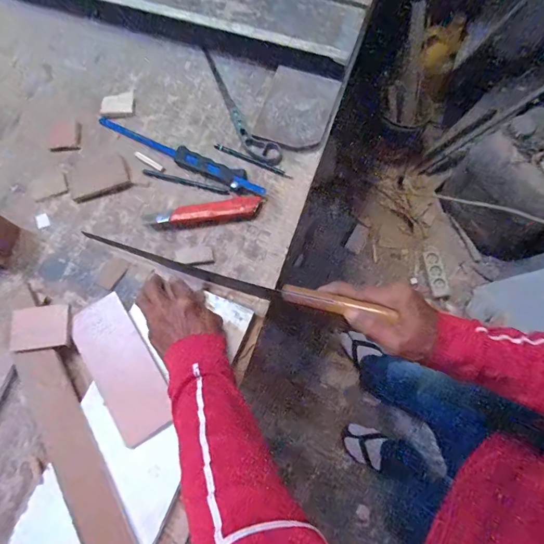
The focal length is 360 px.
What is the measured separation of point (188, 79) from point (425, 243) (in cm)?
99.6

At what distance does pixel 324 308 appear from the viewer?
0.40 m

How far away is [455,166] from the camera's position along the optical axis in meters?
1.26

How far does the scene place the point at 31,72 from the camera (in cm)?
64.2

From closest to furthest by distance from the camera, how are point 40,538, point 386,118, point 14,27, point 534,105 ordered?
point 40,538 < point 14,27 < point 534,105 < point 386,118

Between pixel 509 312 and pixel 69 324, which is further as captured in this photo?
pixel 509 312

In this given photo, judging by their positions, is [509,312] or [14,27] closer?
[14,27]

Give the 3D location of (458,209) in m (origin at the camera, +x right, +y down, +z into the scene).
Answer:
(0.655, -0.220, 1.272)

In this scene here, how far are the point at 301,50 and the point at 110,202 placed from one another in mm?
383

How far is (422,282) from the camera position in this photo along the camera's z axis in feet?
4.18

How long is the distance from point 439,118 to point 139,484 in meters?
1.32

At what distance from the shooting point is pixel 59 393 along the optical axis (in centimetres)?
45.8

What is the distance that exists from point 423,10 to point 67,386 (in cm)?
132.7

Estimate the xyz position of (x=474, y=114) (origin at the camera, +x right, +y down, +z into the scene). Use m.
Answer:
(0.646, -0.504, 1.158)

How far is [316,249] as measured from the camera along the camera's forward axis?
127.8cm

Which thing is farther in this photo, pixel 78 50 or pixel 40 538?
pixel 78 50

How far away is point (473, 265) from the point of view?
1280mm

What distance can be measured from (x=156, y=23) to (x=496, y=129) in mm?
1025

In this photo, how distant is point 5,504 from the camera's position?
45.1cm

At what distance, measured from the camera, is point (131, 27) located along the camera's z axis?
0.67 m

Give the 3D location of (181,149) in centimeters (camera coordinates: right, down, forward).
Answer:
(-14.3, -19.4, 57.4)

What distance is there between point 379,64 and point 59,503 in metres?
1.36

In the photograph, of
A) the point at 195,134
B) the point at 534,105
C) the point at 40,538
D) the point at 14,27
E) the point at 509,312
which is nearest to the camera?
the point at 40,538
